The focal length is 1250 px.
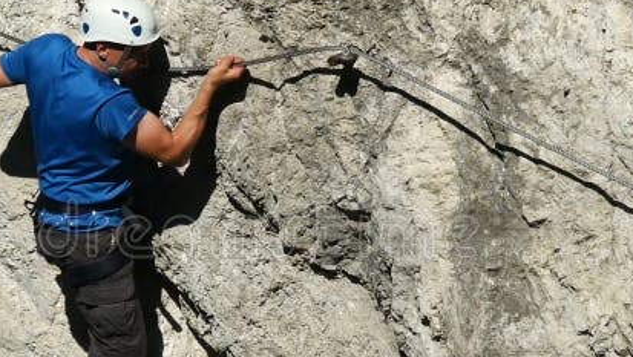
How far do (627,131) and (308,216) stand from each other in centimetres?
159

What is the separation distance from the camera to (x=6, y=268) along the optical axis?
21.8ft

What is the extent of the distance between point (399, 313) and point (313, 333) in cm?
51

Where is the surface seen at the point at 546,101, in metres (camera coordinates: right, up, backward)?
(0.95, 0.31, -5.19)

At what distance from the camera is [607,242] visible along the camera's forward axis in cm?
510

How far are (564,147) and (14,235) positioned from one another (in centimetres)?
302

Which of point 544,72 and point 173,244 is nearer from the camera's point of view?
point 544,72

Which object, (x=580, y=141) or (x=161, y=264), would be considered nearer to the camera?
(x=580, y=141)

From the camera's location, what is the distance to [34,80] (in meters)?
5.96

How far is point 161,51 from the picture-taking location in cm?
600

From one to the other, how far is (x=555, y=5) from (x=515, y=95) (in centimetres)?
40

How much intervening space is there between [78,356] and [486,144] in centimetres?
260

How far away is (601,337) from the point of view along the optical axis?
16.8 ft

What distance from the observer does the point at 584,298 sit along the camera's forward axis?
16.9 feet

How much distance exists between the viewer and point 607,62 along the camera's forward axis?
5043 millimetres

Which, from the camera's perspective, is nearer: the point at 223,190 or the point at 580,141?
the point at 580,141

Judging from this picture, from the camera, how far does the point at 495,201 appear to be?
5.36 meters

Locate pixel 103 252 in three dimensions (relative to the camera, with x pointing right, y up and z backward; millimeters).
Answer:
(-1039, -359, -6051)

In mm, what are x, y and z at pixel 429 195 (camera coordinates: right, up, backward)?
(499, -75, -5527)

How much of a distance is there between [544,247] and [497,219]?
243mm

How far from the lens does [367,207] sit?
5738 mm
